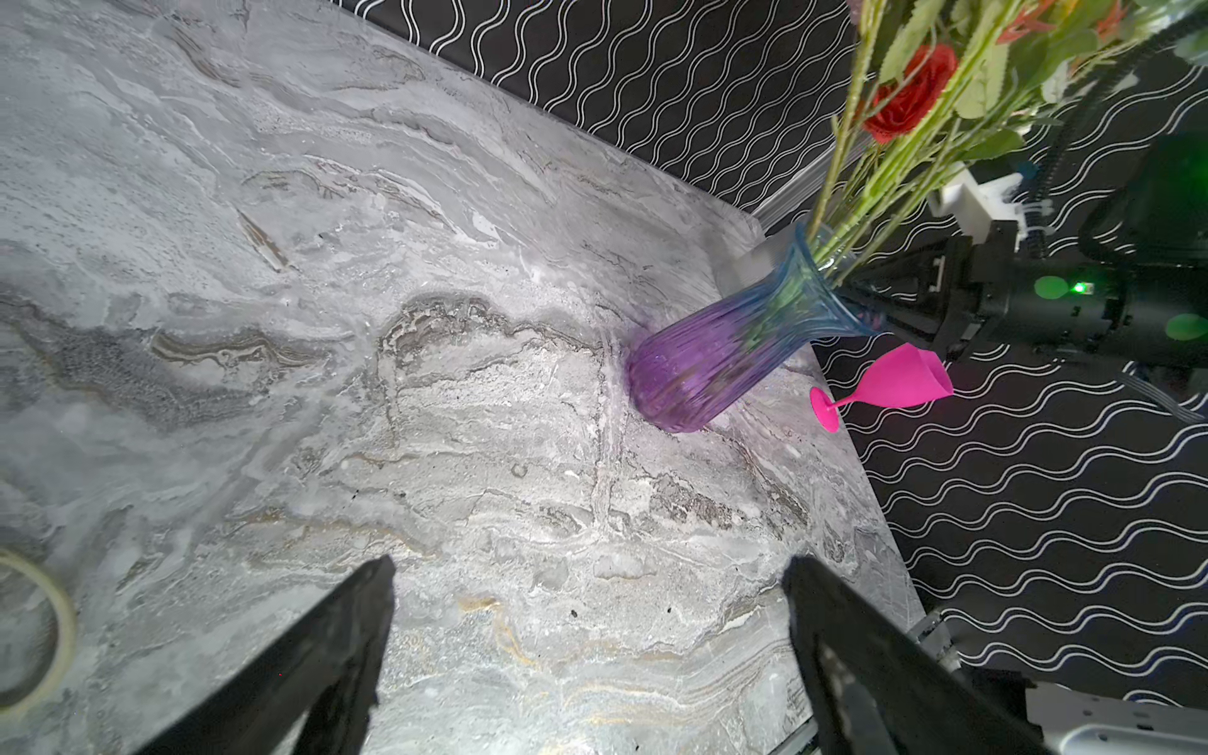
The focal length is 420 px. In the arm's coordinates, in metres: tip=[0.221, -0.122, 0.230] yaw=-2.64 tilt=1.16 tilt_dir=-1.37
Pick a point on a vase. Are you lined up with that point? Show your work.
Vase: pixel (790, 318)
Going straight down, the gripper lands at: (372, 642)
Error right in the image ≈ 0.223 m
Error up in the image ≈ 0.203 m
Image right, in the arm's axes = (cos(yaw), sin(yaw)) = (cos(-2.64), sin(-2.64)) = (-0.877, -0.481)
Image up, in the arm's axes = (-sin(yaw), cos(yaw)) = (0.481, -0.877)
Move = error right · image right + error up · image up = 0.223 · (-0.877, -0.481) + 0.203 · (0.481, -0.877) = (-0.098, -0.285) m
New position = tip + move = (0.221, -0.122) + (-0.098, -0.285) = (0.123, -0.407) m
Distance to move = √((-0.098)² + (-0.285)²) = 0.301 m
Lined up (within 0.02 m)? 0.301 ≥ 0.02, so no
